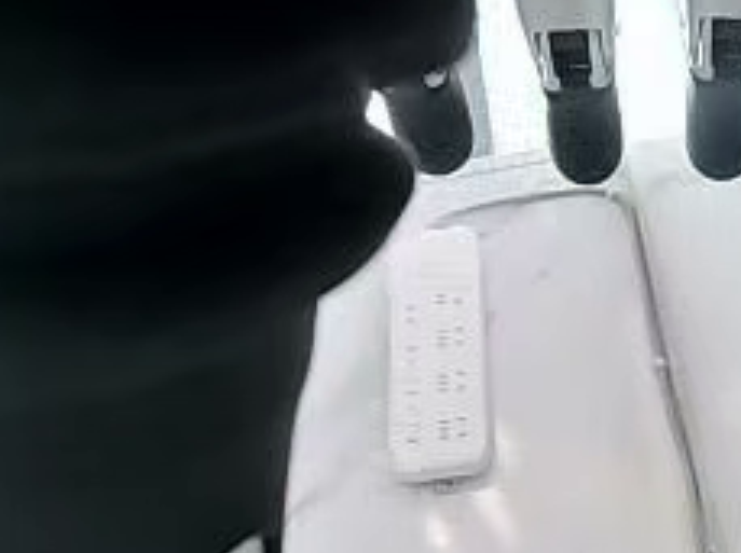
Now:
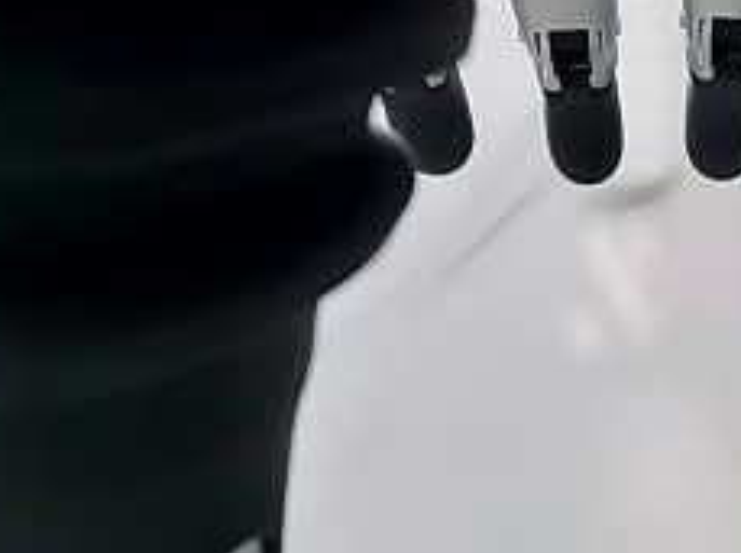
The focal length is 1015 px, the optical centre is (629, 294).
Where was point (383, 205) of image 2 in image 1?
on the gripper
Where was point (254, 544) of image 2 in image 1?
on the gripper
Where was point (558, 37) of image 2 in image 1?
on the gripper
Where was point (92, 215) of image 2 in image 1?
on the gripper
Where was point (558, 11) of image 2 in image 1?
on the gripper
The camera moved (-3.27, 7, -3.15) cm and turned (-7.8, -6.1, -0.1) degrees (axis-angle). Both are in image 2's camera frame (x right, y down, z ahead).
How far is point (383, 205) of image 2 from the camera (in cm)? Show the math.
Match in image 1: it moves with the camera, so can't triangulate
Depth by eye ≈ 6.7 cm
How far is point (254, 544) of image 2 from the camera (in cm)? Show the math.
Match in image 1: it moves with the camera, so can't triangulate
Depth by eye ≈ 7.1 cm
